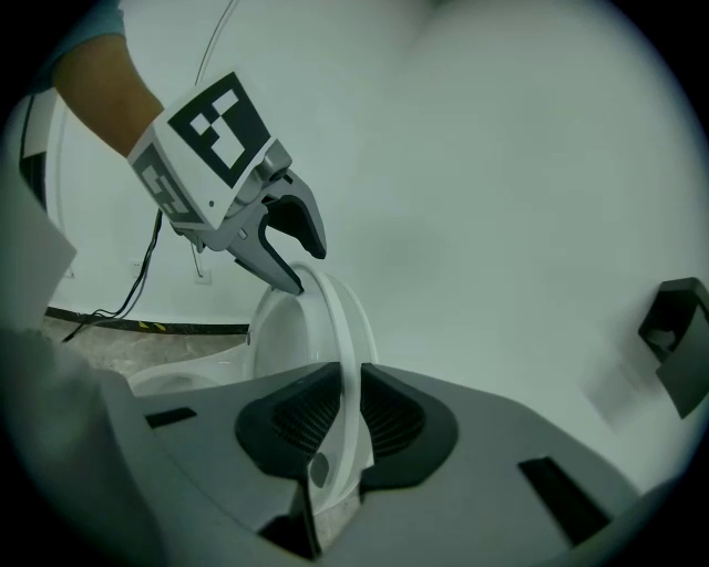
Operator: What is the depth value of point column 403, row 272? Round it. Reply in plain English.
Robot: Around 47 centimetres.
Operator: Give the depth of point column 392, row 240 relative to the camera. Round it. Reply in plain English.
Robot: Around 51 centimetres.
Operator: How much larger is the depth of point column 410, row 344 than that of point column 485, row 357? Round it. Reply in plain English.
Robot: 16 centimetres behind.
Operator: I want to know how far point column 293, row 291 is from the camera. Round it. Reply in plain English.
Robot: Maybe 18 centimetres.
Operator: How much distance separates the camera from point column 219, row 306? Round it. Reply in plain English.
Robot: Approximately 85 centimetres.
Operator: Estimate the camera's range to point column 324, row 127. Round it. Reply in plain English.
Robot: It's about 61 centimetres away.
Operator: Checking: how far is point column 403, row 272 from point column 219, row 306? Round it. Reply in plain English.
Robot: Around 104 centimetres, point to point.
Operator: What's the spatial distance between point column 410, row 344 and point column 324, row 127? Round it. Reply in plain English.
Robot: Roughly 94 centimetres in a straight line.
